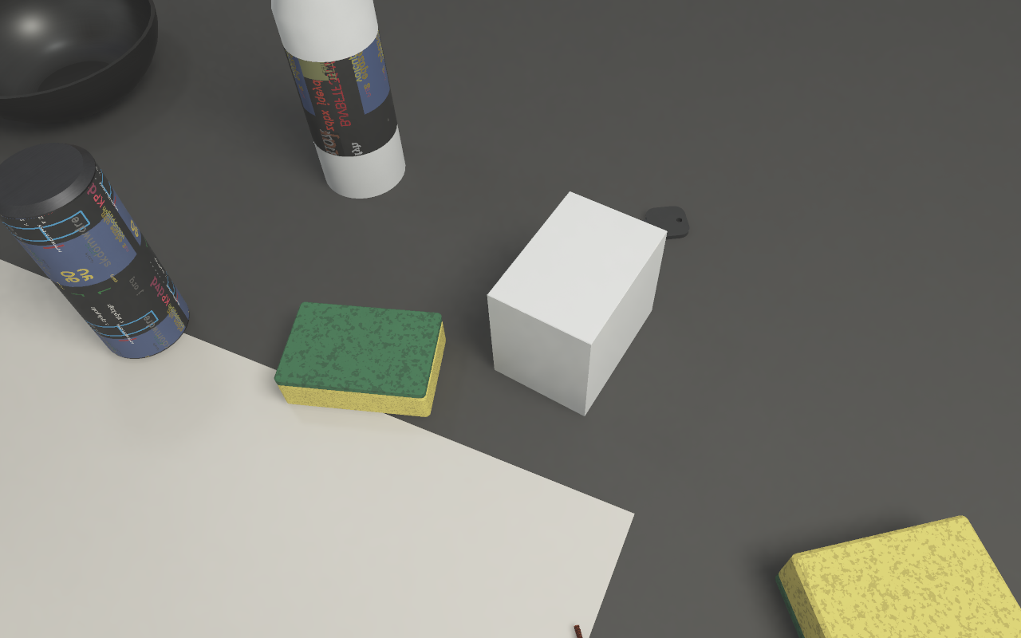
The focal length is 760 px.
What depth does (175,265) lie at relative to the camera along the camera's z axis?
51.7 cm

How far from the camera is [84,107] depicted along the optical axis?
57.2 centimetres

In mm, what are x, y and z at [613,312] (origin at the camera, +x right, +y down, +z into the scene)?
(53, -3, 390)

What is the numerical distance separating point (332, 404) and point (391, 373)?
0.044 metres

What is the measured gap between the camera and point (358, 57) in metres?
0.461

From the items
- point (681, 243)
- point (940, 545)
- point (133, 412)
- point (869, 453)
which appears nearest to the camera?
point (940, 545)

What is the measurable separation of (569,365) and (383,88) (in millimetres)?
228

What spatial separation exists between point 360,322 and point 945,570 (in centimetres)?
32.5

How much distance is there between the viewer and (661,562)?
0.387 metres

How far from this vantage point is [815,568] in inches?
13.75

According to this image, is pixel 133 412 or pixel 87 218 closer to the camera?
pixel 87 218

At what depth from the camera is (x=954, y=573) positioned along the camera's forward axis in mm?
346

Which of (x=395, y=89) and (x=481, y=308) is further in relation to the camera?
(x=395, y=89)

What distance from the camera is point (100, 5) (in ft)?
2.136

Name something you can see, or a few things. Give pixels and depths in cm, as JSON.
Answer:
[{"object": "sponge", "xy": [362, 359], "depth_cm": 43.2}, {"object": "key", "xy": [668, 221], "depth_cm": 52.0}]

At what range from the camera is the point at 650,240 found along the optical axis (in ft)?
1.362

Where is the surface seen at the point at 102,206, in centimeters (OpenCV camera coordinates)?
(-21.0, -5.8, 38.9)

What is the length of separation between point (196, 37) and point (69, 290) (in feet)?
1.155
